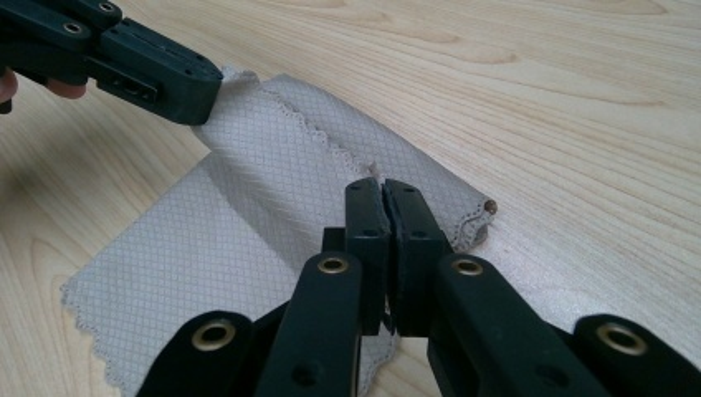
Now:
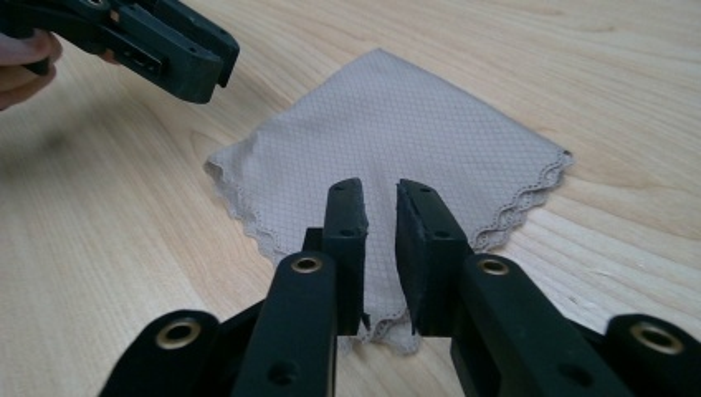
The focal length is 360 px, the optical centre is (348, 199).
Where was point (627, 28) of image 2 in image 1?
[530, 56]
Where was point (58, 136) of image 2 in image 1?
out of view
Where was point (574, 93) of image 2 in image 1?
[466, 153]
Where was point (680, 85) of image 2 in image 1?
[585, 133]
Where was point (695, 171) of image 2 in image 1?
[598, 261]
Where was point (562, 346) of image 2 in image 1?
on the gripper
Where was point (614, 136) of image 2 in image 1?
[508, 214]
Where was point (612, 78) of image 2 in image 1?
[510, 129]
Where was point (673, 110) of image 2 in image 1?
[577, 170]
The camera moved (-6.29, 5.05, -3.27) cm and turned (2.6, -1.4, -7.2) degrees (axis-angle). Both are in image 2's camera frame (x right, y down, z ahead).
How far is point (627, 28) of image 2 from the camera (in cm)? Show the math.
In image 1: (530, 56)
Lens distortion: small
Corrected for the turn = (530, 56) rotated by (-2.6, 1.4, 7.2) degrees = (554, 97)
Parallax in x = 554 - 627 = -73 px
Pixels from centre = 554 - 348 = 206 px
Depth = (focal length * move right - pixels from centre * move ahead) / parallax = (360 * (-6.29) - 206 * (-3.27)) / (-73) = (-2264.4 - (-673.62)) / (-73) = -1590.78 / (-73) = 21.8 cm
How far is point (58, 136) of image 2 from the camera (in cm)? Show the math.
In image 1: out of view, so can't triangulate
Depth: about 23.9 cm
